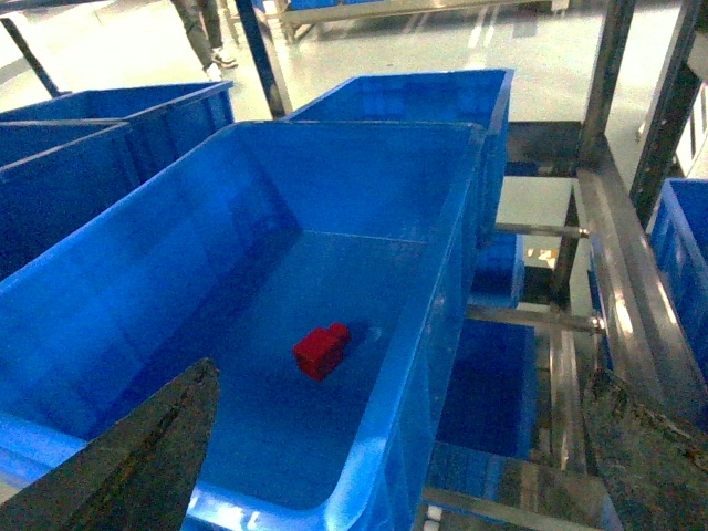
Query: Which way does the blue box seen at (472, 96) have to go in the picture to reach the big blue crate seen at (245, 249)? Up or down?
Result: down
Query: Direction in the image for moving the big blue crate seen at (245, 249) to the red block seen at (318, 353)? Answer up or down.
Result: down
Query: From what you can see, is the red block seen at (318, 353) narrow enough to fit between fingers opened to 1 inch? Yes or no?
Result: no
Query: To get to the big blue crate seen at (245, 249), must the blue box seen at (472, 96) move right or left in the picture?
Result: left
Query: Left or right: which way does the red block seen at (318, 353) travel to reach the blue box seen at (472, 96) in this shot?
Result: right
Query: Does sliding the red block seen at (318, 353) across to the blue box seen at (472, 96) bring it closer to the camera or take it farther from the camera?
Result: farther
